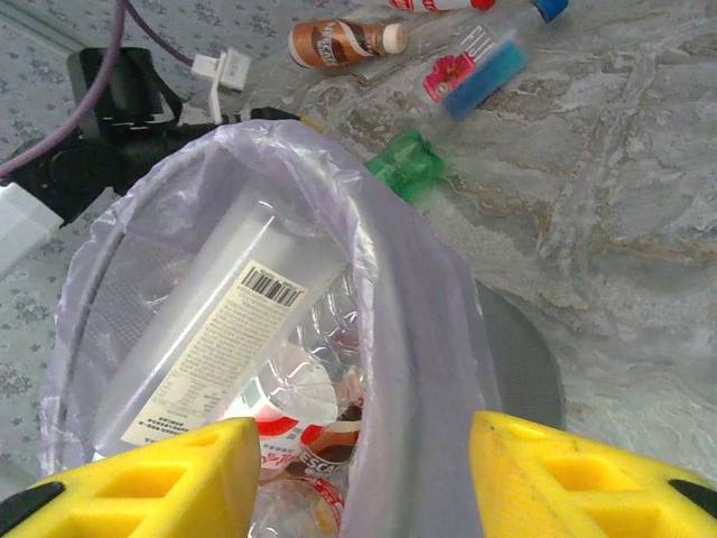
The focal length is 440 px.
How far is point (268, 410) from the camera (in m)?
0.237
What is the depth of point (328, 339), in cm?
23.5
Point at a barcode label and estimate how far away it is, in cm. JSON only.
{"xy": [260, 280], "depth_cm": 20.5}
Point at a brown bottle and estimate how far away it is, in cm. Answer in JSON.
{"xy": [332, 42], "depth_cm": 55.5}
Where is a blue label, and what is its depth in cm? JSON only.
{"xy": [506, 62], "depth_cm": 42.9}
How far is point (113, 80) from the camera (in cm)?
38.3
